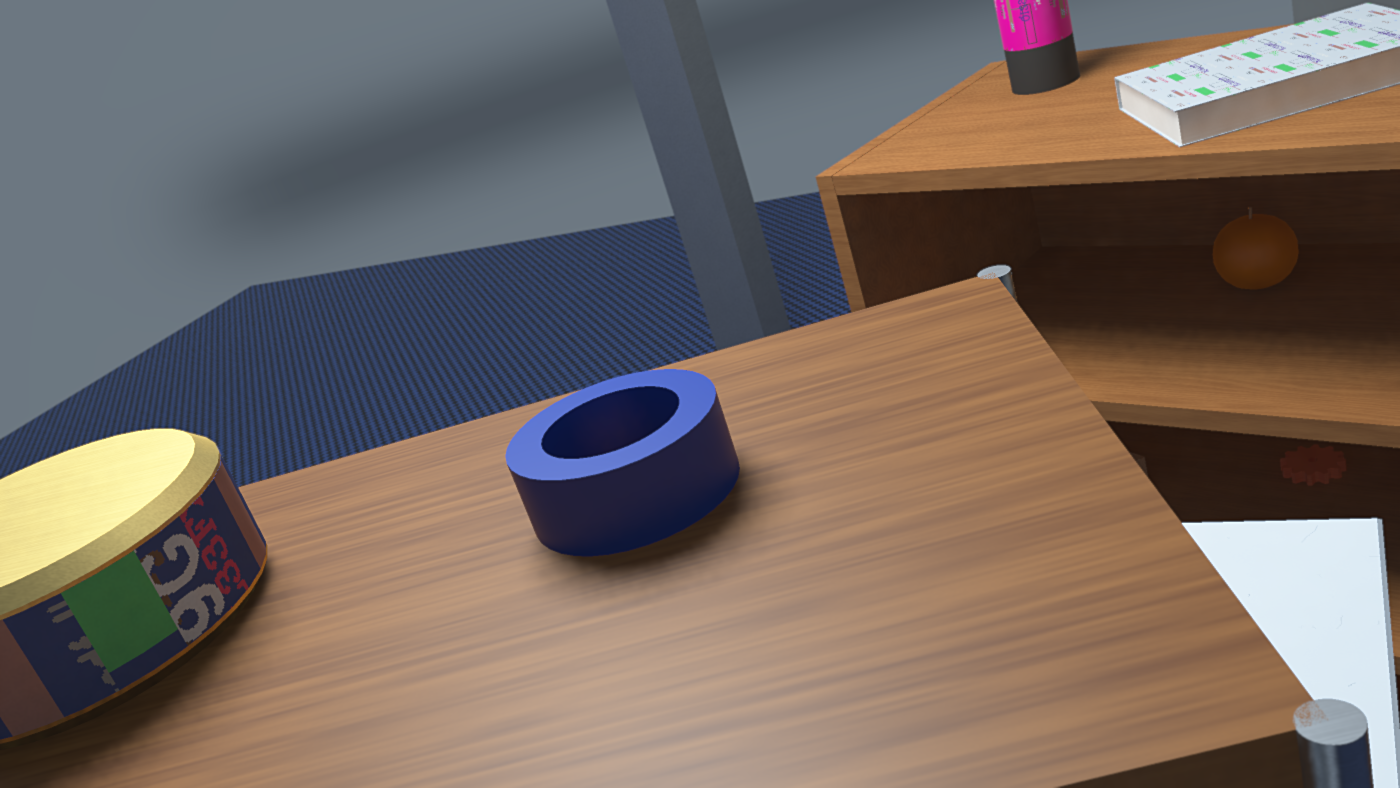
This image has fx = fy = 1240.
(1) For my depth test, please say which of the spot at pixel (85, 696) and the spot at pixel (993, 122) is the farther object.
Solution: The spot at pixel (993, 122)
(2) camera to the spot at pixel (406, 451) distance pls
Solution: 13.5 inches
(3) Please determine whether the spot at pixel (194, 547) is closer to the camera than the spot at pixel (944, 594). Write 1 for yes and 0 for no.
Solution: 0
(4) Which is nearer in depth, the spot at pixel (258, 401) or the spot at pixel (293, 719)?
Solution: The spot at pixel (293, 719)
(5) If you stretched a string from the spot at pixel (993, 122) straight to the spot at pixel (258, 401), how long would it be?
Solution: 150.4 inches
